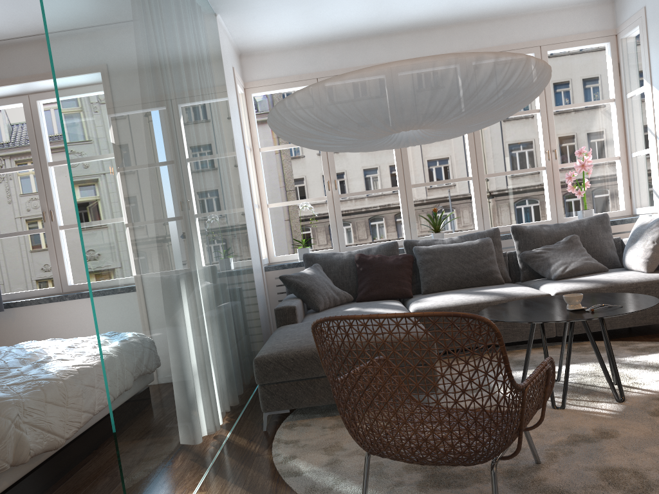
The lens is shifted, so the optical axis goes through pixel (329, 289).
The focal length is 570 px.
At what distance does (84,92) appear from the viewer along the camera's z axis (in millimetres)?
1787

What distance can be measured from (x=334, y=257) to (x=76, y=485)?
278 cm

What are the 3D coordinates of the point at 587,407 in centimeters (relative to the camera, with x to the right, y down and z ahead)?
(123, 56, 270)

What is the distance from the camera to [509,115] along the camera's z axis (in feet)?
9.86

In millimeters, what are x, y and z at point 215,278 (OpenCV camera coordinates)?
(-643, -65, 3205)

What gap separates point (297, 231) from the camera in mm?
62048

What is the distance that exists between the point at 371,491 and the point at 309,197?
61196mm

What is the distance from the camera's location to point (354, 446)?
2.62 m

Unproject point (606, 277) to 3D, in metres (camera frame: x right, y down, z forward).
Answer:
(2.00, -0.09, 4.10)

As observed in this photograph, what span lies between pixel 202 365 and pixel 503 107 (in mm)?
1899

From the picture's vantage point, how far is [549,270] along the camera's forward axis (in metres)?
4.42

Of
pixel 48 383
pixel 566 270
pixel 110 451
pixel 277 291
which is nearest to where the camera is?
pixel 48 383

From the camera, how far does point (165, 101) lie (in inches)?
105

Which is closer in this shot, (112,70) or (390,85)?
(112,70)

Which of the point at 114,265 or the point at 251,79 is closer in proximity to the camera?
the point at 114,265

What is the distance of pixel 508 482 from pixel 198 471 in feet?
4.16

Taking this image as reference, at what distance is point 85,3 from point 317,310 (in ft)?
9.03

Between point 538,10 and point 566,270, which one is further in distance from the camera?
point 538,10

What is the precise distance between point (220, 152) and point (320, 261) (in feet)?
4.50

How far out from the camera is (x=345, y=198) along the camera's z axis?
6110cm

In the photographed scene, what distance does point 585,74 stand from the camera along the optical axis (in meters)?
48.9

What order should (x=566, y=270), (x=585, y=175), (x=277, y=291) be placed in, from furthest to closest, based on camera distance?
(x=585, y=175), (x=277, y=291), (x=566, y=270)

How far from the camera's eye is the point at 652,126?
4813 millimetres
